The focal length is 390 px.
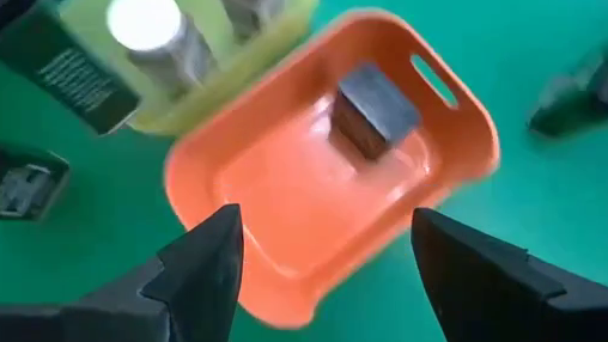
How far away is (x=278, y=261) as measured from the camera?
32.9cm

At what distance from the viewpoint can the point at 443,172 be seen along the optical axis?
0.319m

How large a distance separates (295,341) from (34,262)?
239 mm

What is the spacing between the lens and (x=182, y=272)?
0.067m

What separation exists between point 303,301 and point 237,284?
199 mm

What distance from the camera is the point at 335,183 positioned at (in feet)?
1.106

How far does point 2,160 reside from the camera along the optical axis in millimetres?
269

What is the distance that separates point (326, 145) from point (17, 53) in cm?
23.6

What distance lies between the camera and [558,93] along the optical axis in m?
0.315

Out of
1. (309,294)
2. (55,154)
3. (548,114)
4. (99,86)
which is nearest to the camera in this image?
(99,86)

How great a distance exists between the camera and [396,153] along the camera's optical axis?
0.338 metres

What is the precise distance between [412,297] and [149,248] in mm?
229

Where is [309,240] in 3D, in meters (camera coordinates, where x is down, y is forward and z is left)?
(0.059, 0.331, -0.004)

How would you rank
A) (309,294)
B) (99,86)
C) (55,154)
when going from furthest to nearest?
(55,154) > (309,294) > (99,86)

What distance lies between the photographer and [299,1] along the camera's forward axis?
0.310 meters

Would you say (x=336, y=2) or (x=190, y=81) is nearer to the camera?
(x=190, y=81)

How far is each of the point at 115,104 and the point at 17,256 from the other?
232mm

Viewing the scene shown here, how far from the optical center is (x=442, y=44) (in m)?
0.358

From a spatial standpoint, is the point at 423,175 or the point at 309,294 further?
the point at 423,175

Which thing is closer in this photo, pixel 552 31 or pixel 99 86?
pixel 99 86

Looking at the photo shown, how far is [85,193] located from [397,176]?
279 mm

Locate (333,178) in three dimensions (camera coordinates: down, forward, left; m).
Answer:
(0.006, 0.338, -0.025)

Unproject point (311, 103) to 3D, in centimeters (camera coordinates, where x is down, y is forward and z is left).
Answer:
(-6.0, 34.3, -0.7)
